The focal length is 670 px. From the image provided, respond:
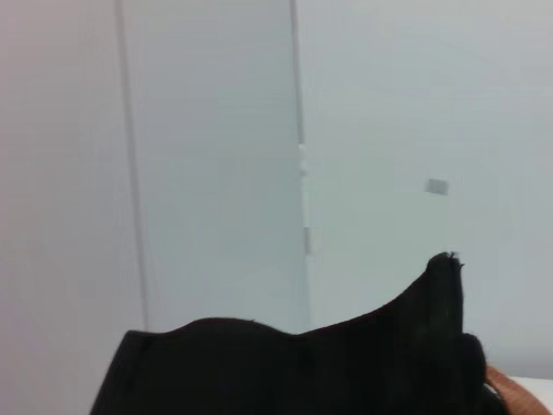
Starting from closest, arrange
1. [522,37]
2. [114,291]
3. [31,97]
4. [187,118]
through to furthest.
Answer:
[31,97] < [114,291] < [187,118] < [522,37]

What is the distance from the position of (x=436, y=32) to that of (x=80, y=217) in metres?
0.59

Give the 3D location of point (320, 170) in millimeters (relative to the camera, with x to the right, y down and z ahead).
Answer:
(68, -57, 1023)

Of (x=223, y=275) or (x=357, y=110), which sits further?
(x=357, y=110)

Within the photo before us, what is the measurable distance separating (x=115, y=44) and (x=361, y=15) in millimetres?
454

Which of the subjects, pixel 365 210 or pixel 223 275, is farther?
pixel 365 210

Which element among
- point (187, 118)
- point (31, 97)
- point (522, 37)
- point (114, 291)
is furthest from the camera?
point (522, 37)

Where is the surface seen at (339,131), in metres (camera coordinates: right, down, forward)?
(0.095, -0.115, 1.007)

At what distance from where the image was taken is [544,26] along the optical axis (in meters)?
0.90

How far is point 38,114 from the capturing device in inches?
21.69

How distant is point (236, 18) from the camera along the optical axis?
84.8 centimetres

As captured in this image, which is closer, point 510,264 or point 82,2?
point 82,2

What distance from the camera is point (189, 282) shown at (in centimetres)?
74.6

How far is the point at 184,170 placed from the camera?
2.422ft

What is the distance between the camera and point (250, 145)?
877 mm

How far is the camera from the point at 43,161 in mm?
556

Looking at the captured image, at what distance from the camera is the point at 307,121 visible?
102.2 cm

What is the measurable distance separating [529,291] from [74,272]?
640mm

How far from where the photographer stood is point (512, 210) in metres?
0.93

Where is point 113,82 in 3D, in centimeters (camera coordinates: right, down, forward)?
(-15.3, -11.7, 63.4)

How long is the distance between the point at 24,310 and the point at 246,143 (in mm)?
401

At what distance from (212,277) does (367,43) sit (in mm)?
428

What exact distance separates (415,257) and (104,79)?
0.55 metres
